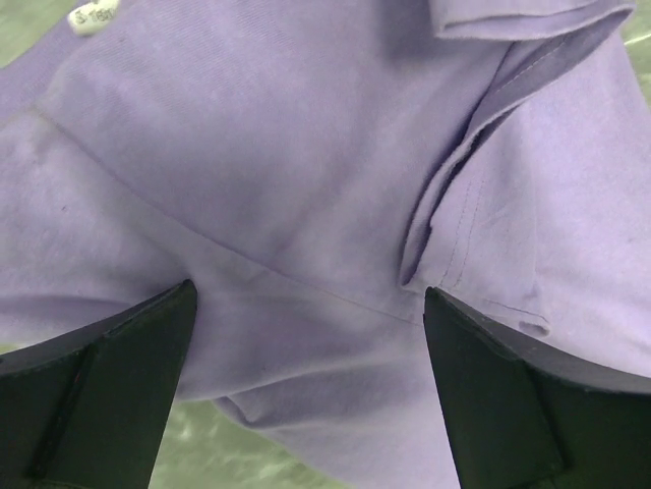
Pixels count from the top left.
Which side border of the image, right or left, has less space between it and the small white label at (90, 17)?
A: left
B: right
A: left
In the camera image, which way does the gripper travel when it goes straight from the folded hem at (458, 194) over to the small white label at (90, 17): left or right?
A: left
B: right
A: left
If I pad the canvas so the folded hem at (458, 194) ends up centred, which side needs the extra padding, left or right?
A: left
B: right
B: right
